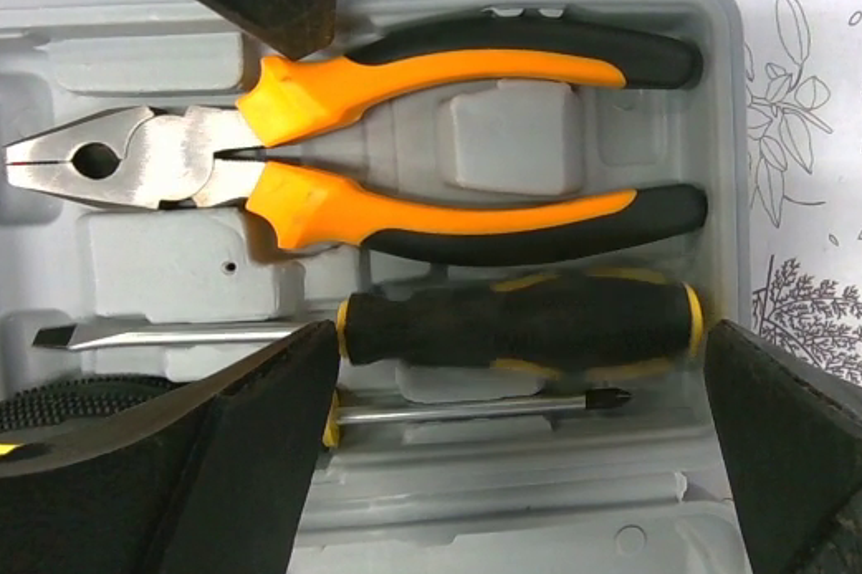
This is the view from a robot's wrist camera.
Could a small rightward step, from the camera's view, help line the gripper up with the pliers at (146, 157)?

no

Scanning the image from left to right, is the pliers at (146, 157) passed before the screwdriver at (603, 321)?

yes

